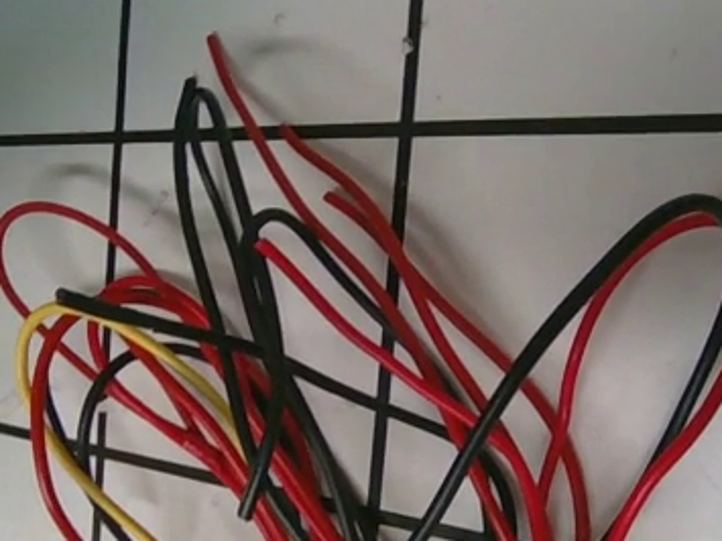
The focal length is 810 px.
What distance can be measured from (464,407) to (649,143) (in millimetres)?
72

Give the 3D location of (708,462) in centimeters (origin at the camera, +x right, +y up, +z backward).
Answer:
(7.5, -4.1, -17.0)

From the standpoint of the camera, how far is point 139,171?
0.826 ft

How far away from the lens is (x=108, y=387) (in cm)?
24.6

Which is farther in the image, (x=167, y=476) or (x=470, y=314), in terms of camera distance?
(x=167, y=476)

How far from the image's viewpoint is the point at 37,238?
0.272 meters

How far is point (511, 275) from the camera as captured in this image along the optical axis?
0.193m

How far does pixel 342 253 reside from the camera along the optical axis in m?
0.204

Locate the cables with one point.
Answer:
(375,415)

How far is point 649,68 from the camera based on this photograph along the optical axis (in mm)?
182

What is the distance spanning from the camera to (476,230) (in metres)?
0.198

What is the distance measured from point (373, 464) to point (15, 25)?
196 mm

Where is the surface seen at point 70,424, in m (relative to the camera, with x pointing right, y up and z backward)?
(-0.096, -0.051, -0.261)

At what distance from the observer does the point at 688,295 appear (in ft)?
0.572

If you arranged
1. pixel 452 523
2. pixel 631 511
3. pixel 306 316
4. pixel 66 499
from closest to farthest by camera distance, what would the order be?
pixel 631 511 → pixel 452 523 → pixel 306 316 → pixel 66 499

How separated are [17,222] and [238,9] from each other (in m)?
0.109

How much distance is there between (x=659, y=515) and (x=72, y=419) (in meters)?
0.184

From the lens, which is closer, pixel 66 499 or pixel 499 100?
pixel 499 100
